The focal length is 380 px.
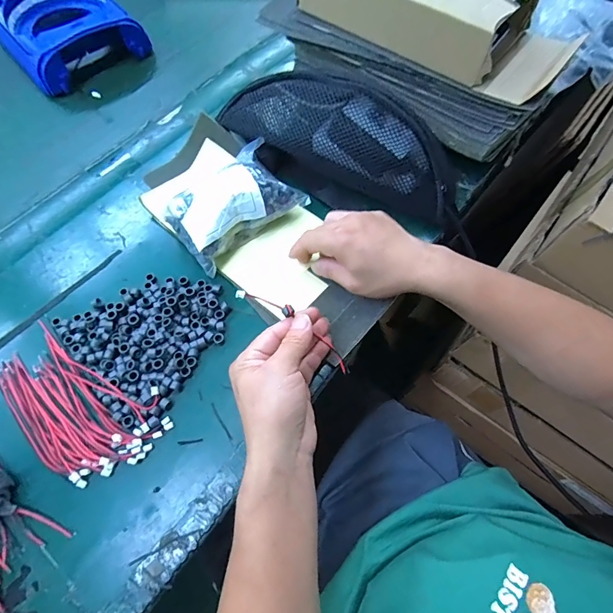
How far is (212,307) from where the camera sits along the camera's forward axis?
0.382 m

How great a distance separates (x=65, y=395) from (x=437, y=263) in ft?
1.155

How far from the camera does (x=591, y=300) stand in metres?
0.489

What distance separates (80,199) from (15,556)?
358 millimetres

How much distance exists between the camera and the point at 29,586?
0.947 ft

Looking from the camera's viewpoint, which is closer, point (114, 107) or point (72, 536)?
point (72, 536)

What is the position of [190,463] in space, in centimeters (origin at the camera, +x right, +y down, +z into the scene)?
(-9.9, 13.4, 32.9)

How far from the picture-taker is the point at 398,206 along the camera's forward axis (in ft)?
1.411

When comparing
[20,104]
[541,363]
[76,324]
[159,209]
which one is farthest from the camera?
[20,104]

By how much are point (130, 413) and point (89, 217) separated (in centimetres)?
24.2

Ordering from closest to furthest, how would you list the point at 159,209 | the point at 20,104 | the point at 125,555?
1. the point at 125,555
2. the point at 159,209
3. the point at 20,104

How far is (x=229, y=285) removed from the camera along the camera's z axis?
398 mm

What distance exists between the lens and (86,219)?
0.442 m

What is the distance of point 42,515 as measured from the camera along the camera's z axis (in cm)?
31.0

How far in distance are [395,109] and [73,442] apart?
0.431m

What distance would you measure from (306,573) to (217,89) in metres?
0.574

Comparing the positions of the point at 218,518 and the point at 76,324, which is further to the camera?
the point at 76,324

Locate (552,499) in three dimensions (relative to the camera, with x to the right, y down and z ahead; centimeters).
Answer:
(49.2, 38.7, 77.1)

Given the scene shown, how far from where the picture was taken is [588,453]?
602mm

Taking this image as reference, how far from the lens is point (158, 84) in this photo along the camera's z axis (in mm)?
580

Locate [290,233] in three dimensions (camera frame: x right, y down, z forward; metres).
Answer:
(-0.018, -0.081, 0.427)

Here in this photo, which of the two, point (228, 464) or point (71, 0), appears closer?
point (228, 464)

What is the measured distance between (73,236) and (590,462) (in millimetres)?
799
